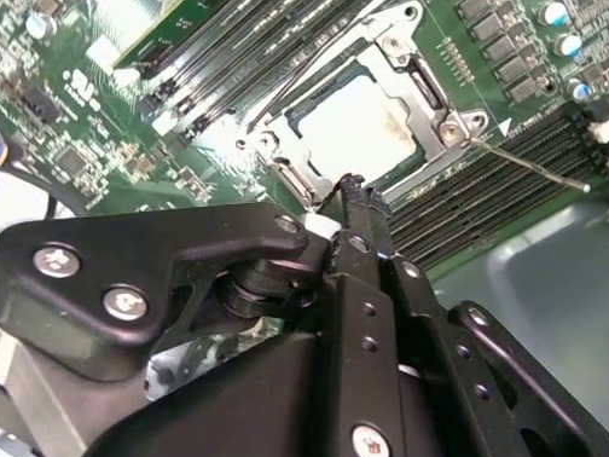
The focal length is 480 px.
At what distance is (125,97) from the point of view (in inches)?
8.78

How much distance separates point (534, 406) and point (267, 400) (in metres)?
0.06

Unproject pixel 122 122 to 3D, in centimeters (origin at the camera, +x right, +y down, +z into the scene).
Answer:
(-8.5, -5.0, 22.9)

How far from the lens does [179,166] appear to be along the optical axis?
0.776 ft

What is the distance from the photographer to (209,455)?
0.191ft

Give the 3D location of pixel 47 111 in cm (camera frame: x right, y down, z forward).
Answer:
(-12.1, -5.5, 22.9)

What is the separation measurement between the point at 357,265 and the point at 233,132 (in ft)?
0.43

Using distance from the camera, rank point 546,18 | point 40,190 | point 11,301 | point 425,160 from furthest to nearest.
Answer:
point 40,190 → point 425,160 → point 546,18 → point 11,301

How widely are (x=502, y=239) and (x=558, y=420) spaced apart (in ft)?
0.53

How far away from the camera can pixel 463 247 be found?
0.797 ft

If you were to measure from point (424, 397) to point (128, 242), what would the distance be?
5.9 cm

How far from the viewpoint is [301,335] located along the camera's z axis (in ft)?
0.29

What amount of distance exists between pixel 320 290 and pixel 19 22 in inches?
7.66

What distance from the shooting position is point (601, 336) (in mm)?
172

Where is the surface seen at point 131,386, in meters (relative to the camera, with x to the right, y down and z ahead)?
(-0.025, 0.023, 0.070)

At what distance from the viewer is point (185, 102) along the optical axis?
216mm

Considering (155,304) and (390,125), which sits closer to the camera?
(155,304)

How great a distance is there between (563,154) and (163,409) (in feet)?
0.70

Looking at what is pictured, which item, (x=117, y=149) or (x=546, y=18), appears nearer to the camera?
(x=546, y=18)

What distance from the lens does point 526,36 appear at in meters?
0.20

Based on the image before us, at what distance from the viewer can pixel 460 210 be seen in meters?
0.23

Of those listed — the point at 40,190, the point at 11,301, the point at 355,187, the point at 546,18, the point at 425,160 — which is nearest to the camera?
the point at 11,301

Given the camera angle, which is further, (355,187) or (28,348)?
(355,187)
